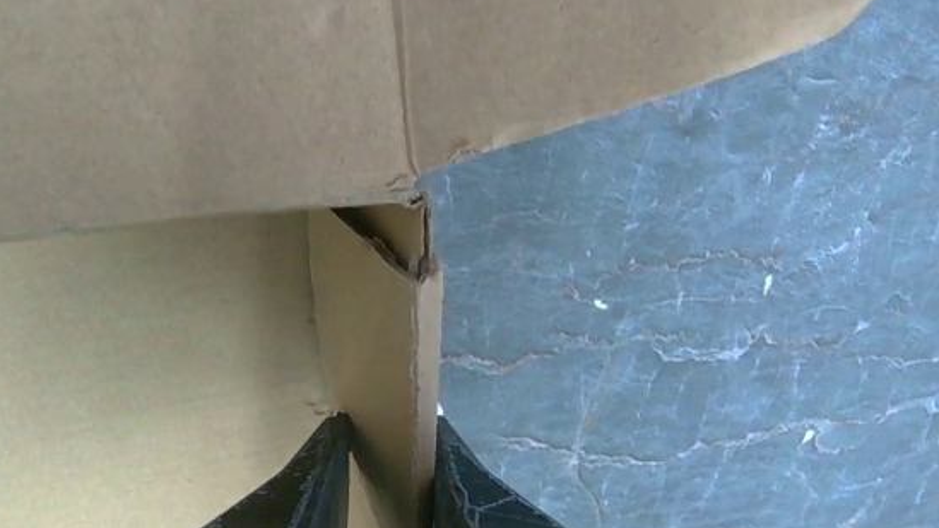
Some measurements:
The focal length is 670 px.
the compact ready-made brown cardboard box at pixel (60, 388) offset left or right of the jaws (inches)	left by 3.1
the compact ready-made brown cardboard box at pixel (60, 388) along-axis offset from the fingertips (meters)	0.015
